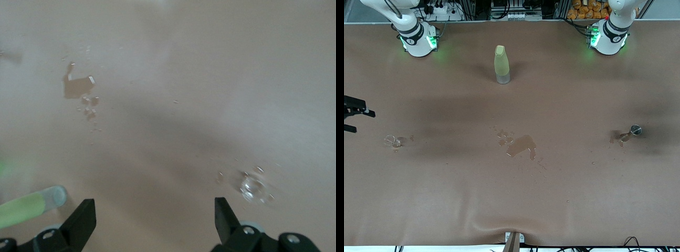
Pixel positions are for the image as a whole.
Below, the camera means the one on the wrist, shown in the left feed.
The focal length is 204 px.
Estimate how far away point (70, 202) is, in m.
0.687
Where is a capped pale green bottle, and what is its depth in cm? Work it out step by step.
Location: (31, 206)
Edge pixels: (28, 195), (35, 217)
Span in pixels = sqrt((35 - 28)**2 + (217 - 195)**2) = 23 px
True span ~ 6.9 cm
Distance = focal length * true span / span in pixels = 204 * 6.9 / 23 = 61.2 cm
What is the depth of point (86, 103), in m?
0.663
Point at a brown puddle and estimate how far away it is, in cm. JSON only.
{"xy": [79, 86], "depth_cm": 67.5}
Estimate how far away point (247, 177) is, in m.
0.484
